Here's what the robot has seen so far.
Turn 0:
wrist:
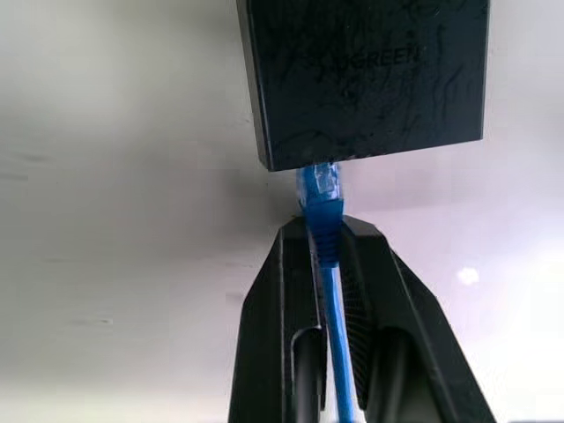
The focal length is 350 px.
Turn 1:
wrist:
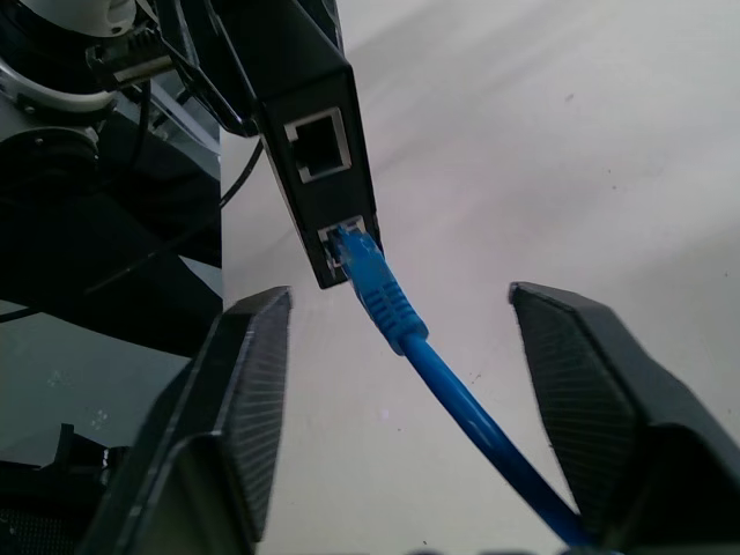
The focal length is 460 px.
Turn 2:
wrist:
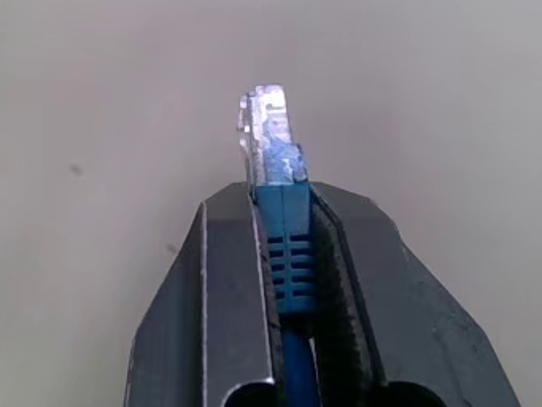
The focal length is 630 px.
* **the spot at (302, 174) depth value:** 9.4 cm
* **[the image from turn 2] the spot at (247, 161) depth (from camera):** 9.9 cm
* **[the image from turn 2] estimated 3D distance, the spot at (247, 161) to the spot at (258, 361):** 4.3 cm
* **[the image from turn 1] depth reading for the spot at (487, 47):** 28.1 cm
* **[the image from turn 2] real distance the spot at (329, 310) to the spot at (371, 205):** 1.8 cm
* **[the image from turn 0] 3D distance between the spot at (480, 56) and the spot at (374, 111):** 2.3 cm
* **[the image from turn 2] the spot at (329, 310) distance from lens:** 7.5 cm
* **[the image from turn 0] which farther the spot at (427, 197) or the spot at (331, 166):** the spot at (427, 197)
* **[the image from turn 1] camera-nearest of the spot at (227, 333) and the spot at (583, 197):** the spot at (227, 333)
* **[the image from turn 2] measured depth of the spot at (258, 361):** 6.2 cm
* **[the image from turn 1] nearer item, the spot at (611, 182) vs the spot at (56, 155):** the spot at (611, 182)
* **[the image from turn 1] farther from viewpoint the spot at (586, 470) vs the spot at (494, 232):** the spot at (494, 232)
